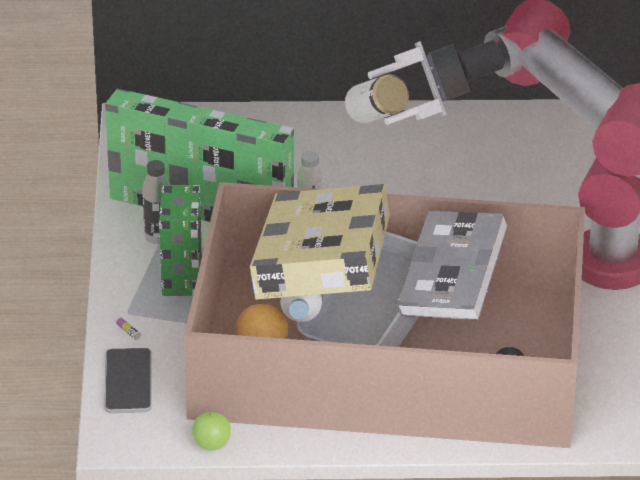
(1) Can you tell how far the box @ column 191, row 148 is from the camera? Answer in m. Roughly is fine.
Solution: 4.6 meters
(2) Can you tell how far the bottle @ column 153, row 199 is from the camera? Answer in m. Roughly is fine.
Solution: 4.6 meters
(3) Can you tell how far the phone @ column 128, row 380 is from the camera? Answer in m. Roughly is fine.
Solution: 4.3 meters
